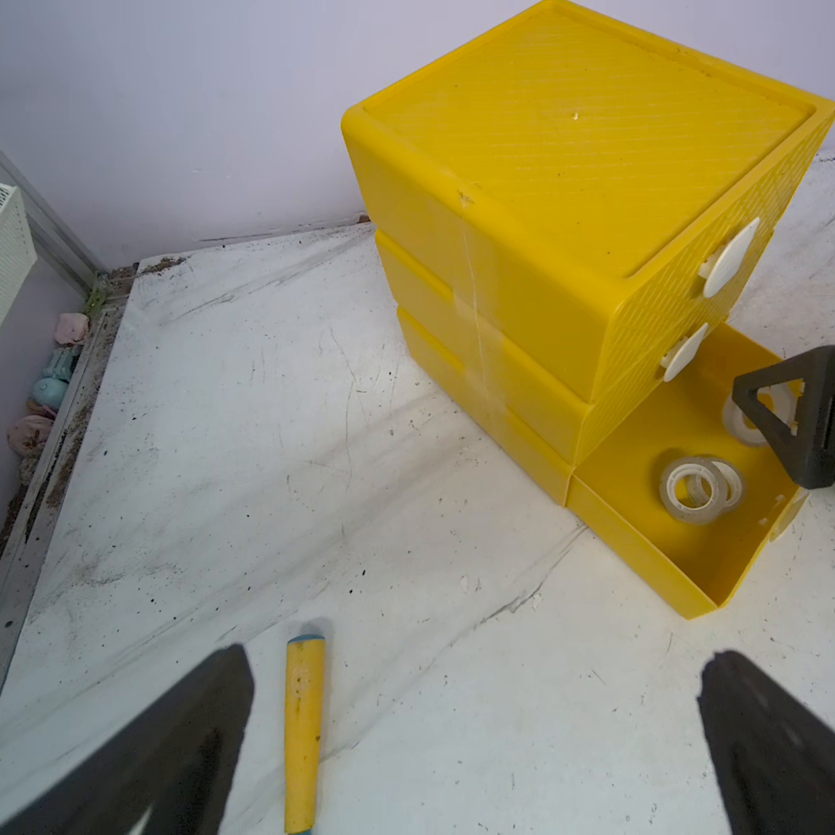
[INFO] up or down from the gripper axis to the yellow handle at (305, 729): down
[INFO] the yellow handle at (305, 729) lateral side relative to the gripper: left
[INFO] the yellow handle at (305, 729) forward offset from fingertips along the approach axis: 120 mm
